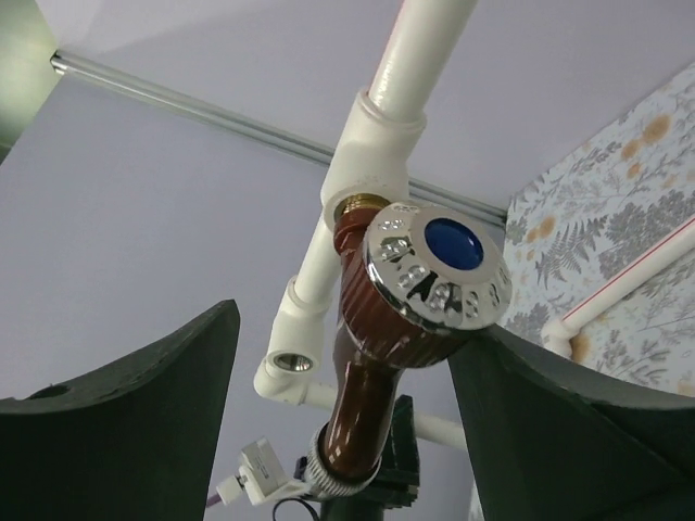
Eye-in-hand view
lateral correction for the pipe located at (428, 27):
right
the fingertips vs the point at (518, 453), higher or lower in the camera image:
higher
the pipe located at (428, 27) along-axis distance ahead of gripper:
8.1 cm
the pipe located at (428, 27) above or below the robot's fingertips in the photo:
above
